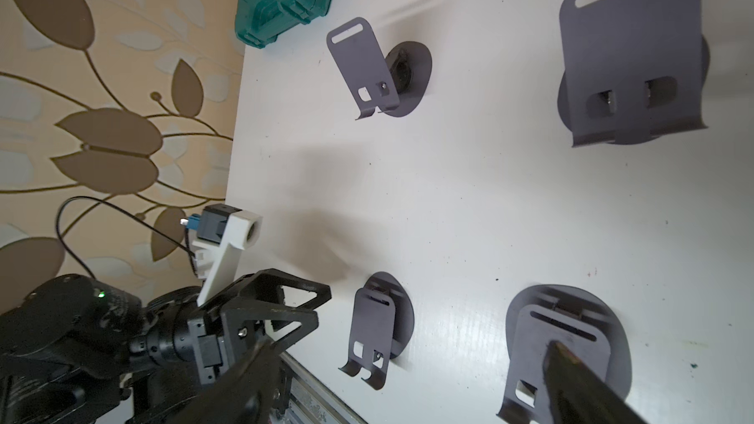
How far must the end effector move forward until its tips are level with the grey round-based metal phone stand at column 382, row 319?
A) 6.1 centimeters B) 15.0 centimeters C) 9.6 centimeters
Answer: B) 15.0 centimeters
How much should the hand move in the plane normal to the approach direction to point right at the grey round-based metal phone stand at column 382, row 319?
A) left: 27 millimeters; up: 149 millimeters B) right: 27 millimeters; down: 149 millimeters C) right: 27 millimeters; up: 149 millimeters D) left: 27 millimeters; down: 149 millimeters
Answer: D) left: 27 millimeters; down: 149 millimeters
